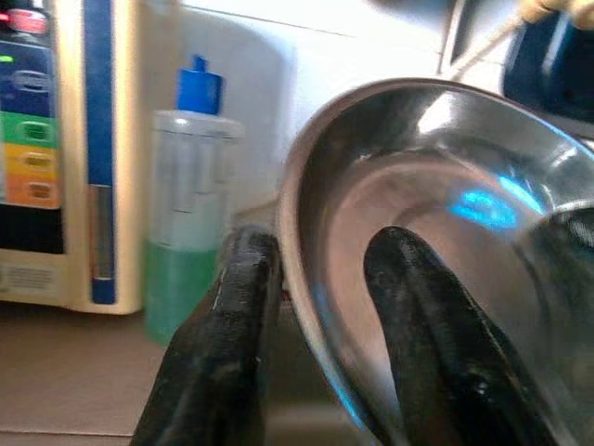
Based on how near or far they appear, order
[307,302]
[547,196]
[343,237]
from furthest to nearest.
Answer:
[547,196], [343,237], [307,302]

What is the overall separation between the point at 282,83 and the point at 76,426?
0.367 metres

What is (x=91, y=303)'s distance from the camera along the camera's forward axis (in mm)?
276

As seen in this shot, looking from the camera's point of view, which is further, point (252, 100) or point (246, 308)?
point (252, 100)

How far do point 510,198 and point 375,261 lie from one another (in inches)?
5.02

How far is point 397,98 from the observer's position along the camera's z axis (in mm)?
163

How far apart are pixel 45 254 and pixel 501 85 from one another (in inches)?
19.71

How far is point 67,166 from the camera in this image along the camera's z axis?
0.808 feet

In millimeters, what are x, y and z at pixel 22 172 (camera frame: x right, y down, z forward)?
(-178, -33, 244)

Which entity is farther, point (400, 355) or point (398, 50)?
point (398, 50)

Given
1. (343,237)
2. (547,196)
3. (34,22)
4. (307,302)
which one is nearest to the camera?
(307,302)

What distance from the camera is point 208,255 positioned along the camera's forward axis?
272 millimetres

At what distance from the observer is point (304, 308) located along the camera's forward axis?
0.081m

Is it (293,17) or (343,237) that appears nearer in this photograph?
(343,237)

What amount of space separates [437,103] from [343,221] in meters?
0.079

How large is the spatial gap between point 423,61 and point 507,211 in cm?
31.7

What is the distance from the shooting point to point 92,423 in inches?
8.49

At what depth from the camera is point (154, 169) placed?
254 millimetres

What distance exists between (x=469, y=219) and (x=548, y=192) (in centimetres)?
4.3

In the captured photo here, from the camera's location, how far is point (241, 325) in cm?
6.3

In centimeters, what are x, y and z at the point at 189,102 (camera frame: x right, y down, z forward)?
(-7.2, -8.1, 25.2)

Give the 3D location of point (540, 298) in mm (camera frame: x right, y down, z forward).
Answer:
(107, 33, 163)

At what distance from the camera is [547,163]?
0.181 meters
